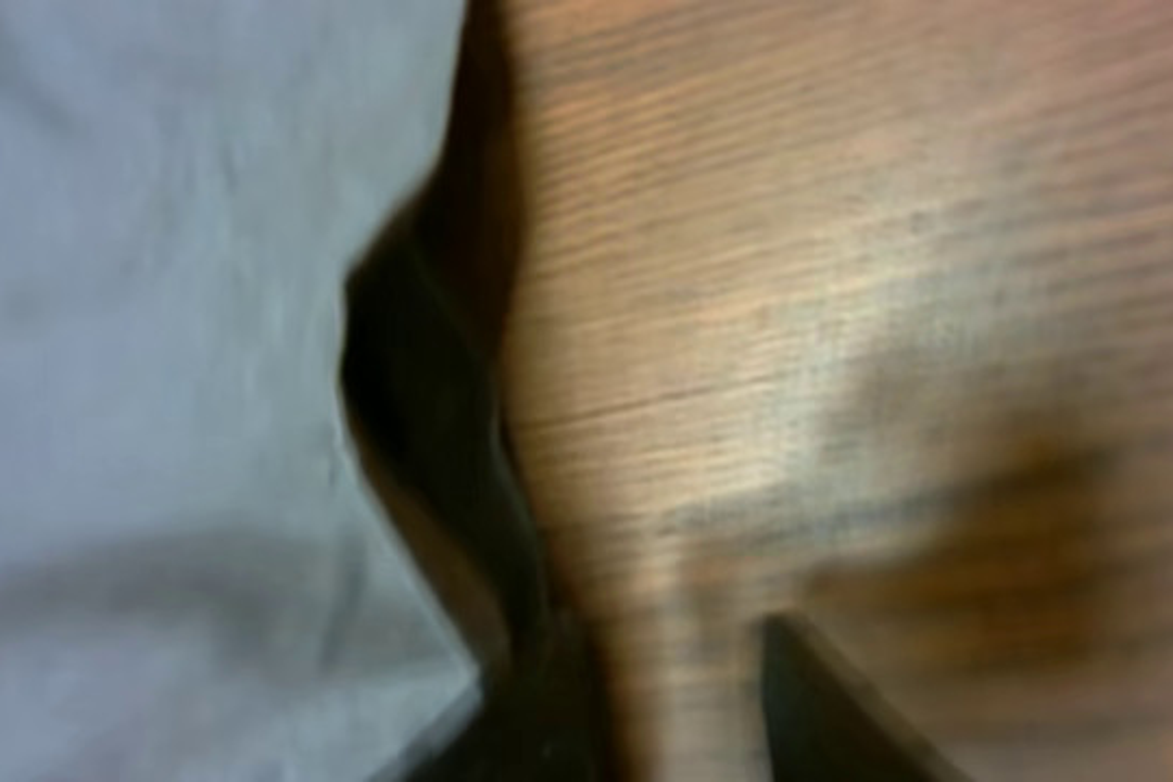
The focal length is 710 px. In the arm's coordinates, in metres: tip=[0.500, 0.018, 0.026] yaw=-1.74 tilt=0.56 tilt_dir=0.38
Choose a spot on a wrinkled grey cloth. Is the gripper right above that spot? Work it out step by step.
Wrinkled grey cloth: pixel (220, 639)
Where the gripper would land: (724, 590)
Offset right in the picture ≈ -0.114 m
Offset up in the picture ≈ -0.021 m
Picture right, in the arm's axes = (cos(yaw), sin(yaw)) = (cos(-1.74), sin(-1.74)) = (-0.168, -0.986)
Picture up, in the arm's axes = (-sin(yaw), cos(yaw)) = (0.986, -0.168)
Move = offset right · picture right + offset up · picture up = -0.114 · (-0.168, -0.986) + (-0.021) · (0.986, -0.168) = (-0.002, 0.116) m
Target = tip + move = (0.500, 0.018) + (-0.002, 0.116) = (0.498, 0.134) m
Length of the move = √((-0.002)² + 0.116²) = 0.116 m
Lined up (within 0.02 m)? 0.116 ≥ 0.02, so no
